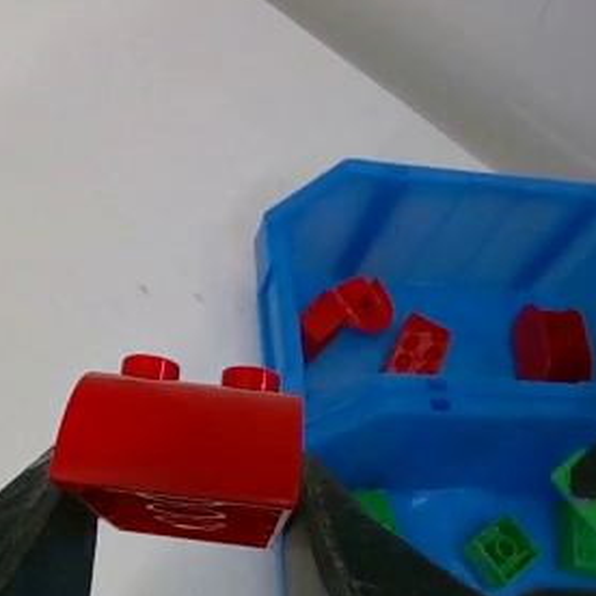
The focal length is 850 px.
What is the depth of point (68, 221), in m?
0.569
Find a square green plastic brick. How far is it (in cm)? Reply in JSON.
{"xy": [504, 551], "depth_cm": 50.7}
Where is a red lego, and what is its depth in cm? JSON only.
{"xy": [171, 458], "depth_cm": 11.9}
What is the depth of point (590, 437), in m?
0.466
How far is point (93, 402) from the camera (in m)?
0.122
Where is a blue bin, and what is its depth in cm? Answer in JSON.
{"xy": [465, 443], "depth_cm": 46.4}
